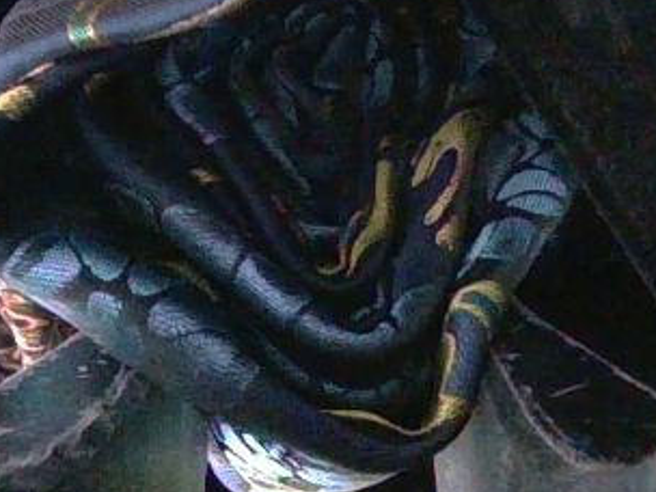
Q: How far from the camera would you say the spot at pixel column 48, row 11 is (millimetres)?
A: About 91 mm
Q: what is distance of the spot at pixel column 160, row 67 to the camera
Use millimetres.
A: About 97 mm
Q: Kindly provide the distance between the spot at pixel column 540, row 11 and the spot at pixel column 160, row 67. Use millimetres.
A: About 41 mm
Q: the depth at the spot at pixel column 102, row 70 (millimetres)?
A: About 90 mm
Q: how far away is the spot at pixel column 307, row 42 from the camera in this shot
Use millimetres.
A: About 109 mm
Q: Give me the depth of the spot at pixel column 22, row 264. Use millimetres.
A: About 93 mm
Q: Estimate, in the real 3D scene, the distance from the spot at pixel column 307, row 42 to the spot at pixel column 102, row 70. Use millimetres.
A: About 28 mm
